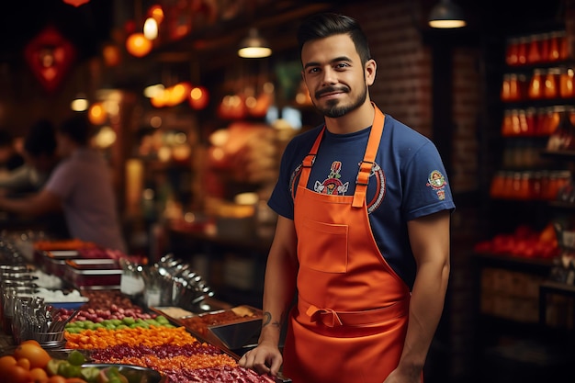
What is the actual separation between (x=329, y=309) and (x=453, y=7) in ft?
10.2

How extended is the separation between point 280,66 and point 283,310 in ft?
18.0

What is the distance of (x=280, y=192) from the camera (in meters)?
3.28

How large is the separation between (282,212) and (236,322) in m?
0.51

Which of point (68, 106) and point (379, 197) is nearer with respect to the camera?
point (379, 197)

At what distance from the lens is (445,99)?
6.49m

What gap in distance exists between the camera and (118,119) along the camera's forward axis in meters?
14.9

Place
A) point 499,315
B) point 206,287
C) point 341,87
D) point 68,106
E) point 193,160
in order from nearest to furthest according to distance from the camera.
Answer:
point 341,87, point 206,287, point 499,315, point 193,160, point 68,106

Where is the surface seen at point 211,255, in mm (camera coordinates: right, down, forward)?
(-886, 752, 8969)

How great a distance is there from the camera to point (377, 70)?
6.62 m

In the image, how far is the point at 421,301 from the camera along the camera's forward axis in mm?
2781

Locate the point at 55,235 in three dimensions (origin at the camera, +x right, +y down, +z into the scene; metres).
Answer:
(-2.23, 0.42, 7.37)

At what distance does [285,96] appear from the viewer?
8.46 meters

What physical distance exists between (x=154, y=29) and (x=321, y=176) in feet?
12.1

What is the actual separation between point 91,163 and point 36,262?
1.57 metres

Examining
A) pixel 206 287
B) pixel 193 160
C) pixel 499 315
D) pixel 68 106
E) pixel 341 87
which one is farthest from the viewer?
pixel 68 106

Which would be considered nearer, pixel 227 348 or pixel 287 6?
pixel 227 348

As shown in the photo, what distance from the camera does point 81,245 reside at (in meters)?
5.50

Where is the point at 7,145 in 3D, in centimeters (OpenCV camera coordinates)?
(-412, -68, 1130)

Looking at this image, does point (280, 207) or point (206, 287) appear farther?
point (206, 287)

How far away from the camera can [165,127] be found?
13.1 meters

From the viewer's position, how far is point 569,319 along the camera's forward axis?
5703 millimetres

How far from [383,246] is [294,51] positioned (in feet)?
20.2
